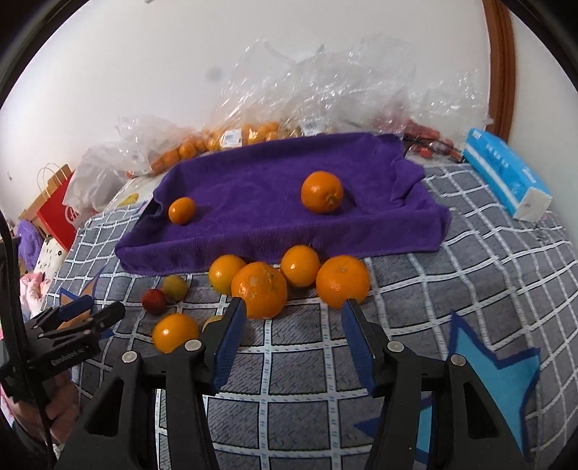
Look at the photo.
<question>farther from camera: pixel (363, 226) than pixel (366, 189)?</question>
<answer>no</answer>
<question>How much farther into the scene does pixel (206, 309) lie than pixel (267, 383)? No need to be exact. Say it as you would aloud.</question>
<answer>two inches</answer>
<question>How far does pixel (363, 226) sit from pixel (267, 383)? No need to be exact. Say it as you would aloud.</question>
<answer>five inches</answer>
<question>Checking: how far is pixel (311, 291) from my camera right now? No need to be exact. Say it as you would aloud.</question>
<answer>seven inches</answer>
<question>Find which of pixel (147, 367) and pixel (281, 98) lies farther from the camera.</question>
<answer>pixel (281, 98)</answer>
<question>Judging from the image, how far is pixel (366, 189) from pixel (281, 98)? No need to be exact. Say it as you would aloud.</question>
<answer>eleven inches</answer>
